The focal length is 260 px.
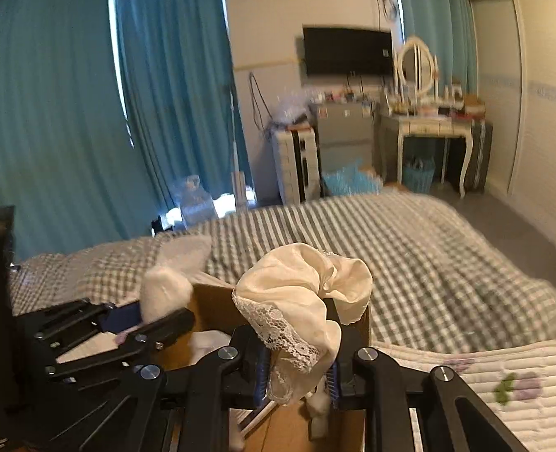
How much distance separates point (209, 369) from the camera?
69 millimetres

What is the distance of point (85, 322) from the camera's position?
0.421ft

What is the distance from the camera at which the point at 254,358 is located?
7.8 centimetres

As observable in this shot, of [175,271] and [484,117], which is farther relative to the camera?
[484,117]

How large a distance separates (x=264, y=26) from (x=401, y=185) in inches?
64.78

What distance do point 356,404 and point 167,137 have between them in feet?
7.42

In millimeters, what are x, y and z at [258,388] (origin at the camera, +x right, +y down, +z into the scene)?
(-7, 51, 68)

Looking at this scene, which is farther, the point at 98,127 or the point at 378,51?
the point at 378,51

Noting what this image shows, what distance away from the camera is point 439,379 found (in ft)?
0.18

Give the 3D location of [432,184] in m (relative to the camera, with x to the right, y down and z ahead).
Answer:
(1.423, -0.403, 2.035)

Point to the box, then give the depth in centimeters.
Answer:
(320, 410), 24.4 centimeters

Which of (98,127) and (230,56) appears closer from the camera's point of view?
(98,127)

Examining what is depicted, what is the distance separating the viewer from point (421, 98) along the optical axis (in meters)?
1.70

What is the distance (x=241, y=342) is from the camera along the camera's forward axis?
0.285 ft

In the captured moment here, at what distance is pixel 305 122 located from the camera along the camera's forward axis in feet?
5.40

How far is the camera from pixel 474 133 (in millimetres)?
1561

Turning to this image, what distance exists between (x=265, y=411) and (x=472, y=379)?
26.5 cm

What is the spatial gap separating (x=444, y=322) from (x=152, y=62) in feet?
7.79
